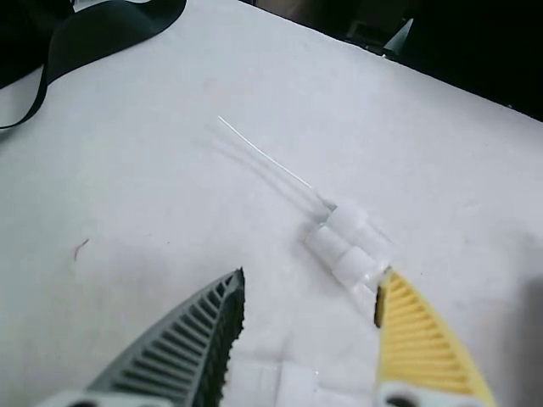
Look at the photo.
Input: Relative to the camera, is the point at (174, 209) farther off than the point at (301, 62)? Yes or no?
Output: No.
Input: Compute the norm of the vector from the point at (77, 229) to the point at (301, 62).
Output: 260 millimetres.
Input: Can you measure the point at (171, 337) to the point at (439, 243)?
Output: 222 millimetres.
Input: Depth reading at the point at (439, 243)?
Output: 264 millimetres.
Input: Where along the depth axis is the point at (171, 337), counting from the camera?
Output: 89 millimetres.
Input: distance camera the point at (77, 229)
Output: 223 millimetres.
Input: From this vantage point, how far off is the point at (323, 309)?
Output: 218 millimetres.
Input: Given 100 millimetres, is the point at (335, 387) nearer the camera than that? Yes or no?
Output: No.
